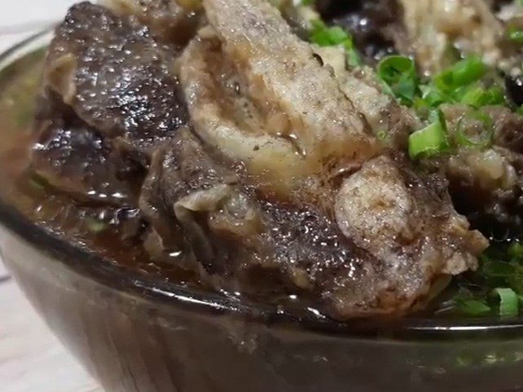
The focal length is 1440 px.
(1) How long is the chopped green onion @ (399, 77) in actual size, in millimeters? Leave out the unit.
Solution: 13
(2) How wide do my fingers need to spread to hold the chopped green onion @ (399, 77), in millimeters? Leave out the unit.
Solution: 8
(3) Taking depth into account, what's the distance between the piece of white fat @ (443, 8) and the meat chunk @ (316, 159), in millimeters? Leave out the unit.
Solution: 99
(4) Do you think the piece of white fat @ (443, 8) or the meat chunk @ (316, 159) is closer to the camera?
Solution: meat chunk
